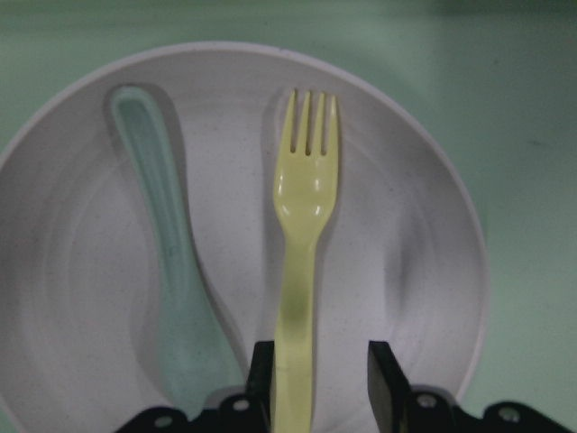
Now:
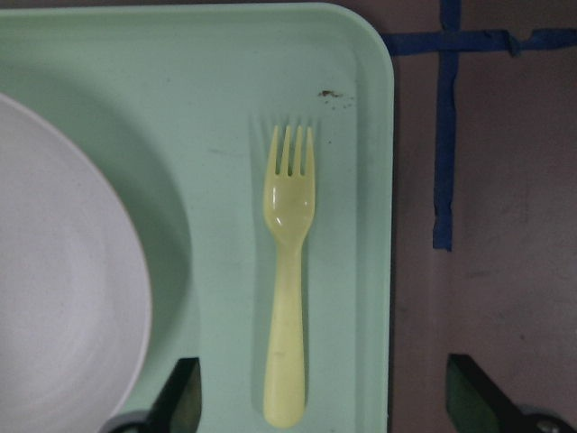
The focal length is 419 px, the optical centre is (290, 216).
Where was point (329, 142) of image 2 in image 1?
out of view
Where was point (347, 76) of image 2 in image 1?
out of view
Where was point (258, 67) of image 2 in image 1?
out of view
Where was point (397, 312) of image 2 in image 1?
out of view
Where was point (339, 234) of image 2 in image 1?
out of view
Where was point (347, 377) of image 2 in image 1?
out of view
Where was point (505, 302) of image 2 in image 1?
out of view
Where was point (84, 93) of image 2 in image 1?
[406, 81]
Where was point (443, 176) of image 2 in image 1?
out of view
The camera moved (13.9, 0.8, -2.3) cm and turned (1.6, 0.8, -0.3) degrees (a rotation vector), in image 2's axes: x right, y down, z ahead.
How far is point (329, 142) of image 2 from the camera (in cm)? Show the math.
In image 1: out of view, so can't triangulate
Estimated depth ~ 20.2 cm
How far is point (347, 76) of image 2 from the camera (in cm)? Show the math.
In image 1: out of view, so can't triangulate
Estimated depth ~ 19.7 cm
